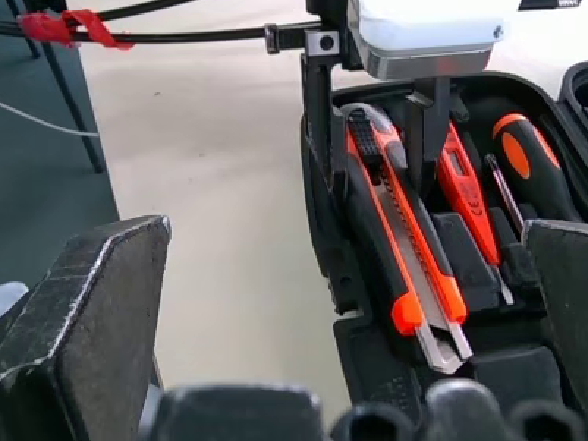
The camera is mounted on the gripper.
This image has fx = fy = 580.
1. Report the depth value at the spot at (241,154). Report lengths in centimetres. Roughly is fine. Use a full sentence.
The camera is separated from the spot at (241,154) by 31 centimetres.
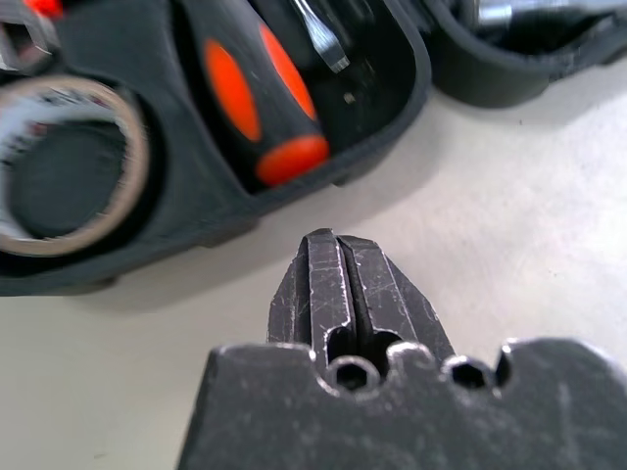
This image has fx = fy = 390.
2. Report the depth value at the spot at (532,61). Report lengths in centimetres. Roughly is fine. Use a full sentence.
The camera is separated from the spot at (532,61) by 12 centimetres.
